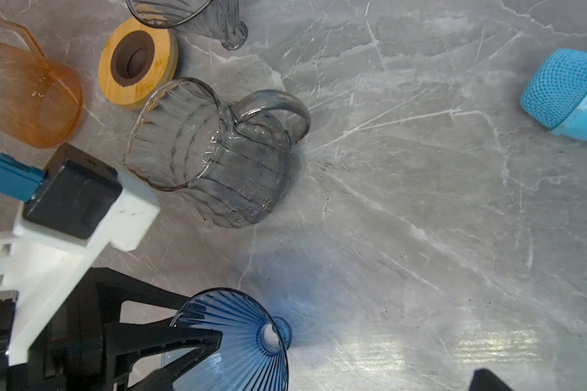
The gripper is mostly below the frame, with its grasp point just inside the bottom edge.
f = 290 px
Aligning the TCP with the dripper near column 234, row 385 requires a shift to the left.
The gripper's remaining advance to be level with the dripper near column 234, row 385 is 8 centimeters.
